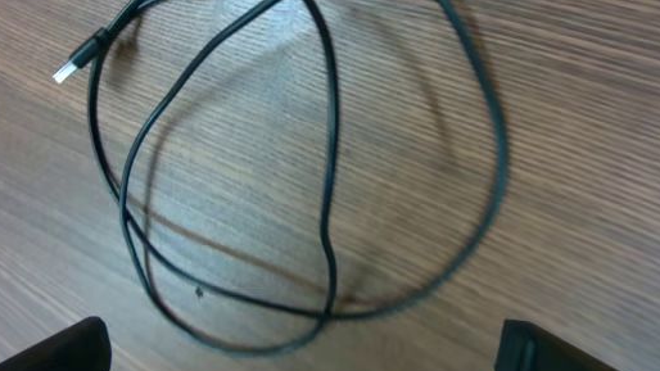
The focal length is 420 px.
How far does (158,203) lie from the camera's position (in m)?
0.225

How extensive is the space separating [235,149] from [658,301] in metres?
0.179

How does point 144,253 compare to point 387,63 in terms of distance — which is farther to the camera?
point 144,253

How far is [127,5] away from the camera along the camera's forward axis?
197 mm

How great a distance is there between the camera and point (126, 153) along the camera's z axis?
225mm

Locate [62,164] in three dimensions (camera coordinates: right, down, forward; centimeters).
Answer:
(-16.4, -1.3, 24.6)

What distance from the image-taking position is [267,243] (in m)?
0.205

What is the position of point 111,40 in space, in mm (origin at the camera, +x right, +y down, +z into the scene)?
(-113, -75, 208)

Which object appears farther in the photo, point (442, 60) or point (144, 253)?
point (144, 253)

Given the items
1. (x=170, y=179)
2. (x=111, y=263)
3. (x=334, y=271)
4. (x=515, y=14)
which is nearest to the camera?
(x=515, y=14)

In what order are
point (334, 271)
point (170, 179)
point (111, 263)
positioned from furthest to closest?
point (111, 263), point (170, 179), point (334, 271)

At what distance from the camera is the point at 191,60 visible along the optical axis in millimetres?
198

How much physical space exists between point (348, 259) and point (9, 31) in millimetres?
242

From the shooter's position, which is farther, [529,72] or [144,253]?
[144,253]

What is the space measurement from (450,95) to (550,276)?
7.9cm

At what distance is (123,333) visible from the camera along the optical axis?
259 millimetres

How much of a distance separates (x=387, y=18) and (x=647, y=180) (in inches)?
4.25

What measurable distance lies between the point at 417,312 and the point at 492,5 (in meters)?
0.126

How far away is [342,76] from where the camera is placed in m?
0.174

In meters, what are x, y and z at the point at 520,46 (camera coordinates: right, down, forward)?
(0.067, -0.049, 0.150)

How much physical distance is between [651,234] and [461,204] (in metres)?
0.063

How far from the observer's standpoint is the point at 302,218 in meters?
0.195

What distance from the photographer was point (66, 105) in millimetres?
235
